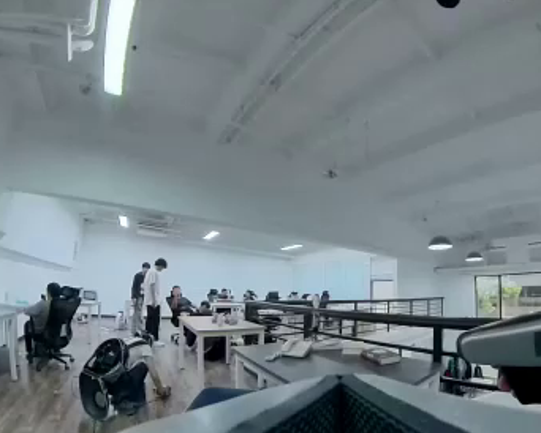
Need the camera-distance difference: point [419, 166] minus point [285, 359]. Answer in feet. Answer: 8.6
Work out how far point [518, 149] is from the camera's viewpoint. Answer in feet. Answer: 8.9
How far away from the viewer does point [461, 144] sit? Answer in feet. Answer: 10.4
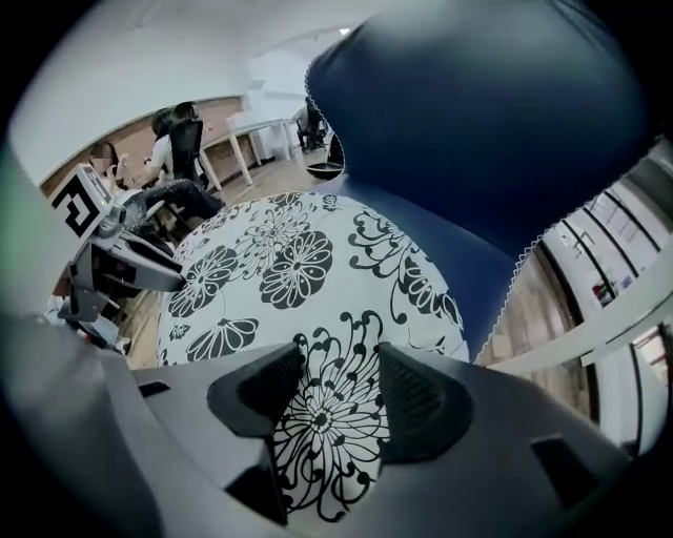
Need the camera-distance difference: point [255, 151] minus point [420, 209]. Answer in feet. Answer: 7.7
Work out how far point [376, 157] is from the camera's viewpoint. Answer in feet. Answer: 0.8
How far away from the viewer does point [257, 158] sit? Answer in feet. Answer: 8.8
